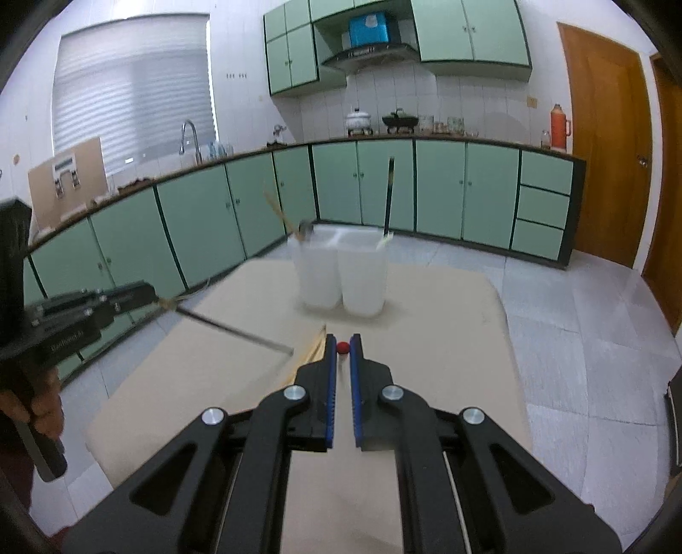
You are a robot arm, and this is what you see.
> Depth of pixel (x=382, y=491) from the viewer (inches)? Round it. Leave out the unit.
7
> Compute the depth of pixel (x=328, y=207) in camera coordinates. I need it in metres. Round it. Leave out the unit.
2.24
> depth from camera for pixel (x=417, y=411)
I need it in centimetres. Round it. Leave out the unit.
7
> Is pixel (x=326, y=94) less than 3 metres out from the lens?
yes
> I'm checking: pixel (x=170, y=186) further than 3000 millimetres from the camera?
no
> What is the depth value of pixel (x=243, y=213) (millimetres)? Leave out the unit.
1647
